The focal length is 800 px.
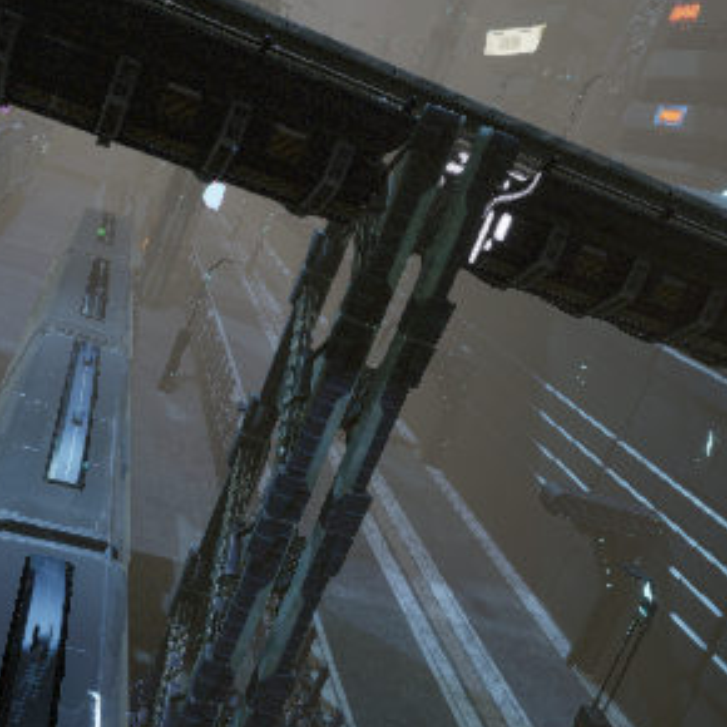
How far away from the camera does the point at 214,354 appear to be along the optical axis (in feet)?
118

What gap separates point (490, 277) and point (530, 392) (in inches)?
779

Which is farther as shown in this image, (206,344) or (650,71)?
(650,71)

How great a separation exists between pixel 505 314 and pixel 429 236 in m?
22.8

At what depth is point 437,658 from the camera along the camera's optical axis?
21.9 metres

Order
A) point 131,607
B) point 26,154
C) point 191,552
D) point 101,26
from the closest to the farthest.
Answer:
1. point 101,26
2. point 191,552
3. point 131,607
4. point 26,154

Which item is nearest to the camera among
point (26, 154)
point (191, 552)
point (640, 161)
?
point (191, 552)

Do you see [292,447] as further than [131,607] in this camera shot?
No

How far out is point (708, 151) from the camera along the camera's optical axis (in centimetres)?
3991

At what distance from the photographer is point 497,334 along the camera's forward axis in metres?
34.2

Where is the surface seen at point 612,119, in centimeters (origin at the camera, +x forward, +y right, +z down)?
(4984, 1548, -1564)

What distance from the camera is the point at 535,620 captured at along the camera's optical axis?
26.2 m

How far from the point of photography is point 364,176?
381 inches

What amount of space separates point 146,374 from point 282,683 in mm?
21064

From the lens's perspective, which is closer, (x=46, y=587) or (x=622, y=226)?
(x=46, y=587)

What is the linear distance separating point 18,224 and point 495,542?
120ft

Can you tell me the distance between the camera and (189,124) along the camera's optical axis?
9176 millimetres

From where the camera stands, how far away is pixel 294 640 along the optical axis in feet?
40.2

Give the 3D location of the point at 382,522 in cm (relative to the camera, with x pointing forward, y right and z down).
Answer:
(2803, 50, 507)

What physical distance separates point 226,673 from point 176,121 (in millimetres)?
7850

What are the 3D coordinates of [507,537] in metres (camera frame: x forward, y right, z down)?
(30.06, 4.97, 5.87)

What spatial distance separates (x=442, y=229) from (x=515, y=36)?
60939 mm

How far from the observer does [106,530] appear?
1401 cm
